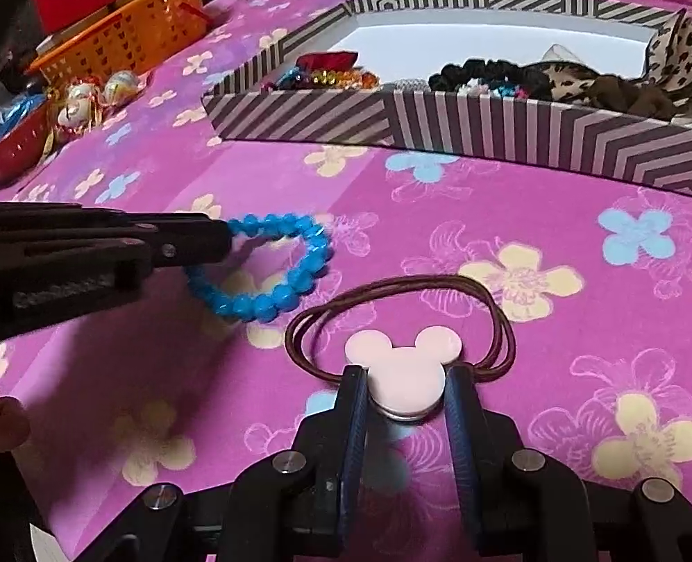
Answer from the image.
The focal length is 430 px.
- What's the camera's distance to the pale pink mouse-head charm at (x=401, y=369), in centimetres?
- About 12.8 cm
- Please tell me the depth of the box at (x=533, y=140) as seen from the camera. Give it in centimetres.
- About 17.8 cm
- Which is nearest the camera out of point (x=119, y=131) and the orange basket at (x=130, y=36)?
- Point (x=119, y=131)
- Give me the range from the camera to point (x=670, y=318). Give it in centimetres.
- About 12.1 cm
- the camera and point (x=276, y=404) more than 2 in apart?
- Yes
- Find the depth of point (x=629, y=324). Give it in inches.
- About 5.0 in
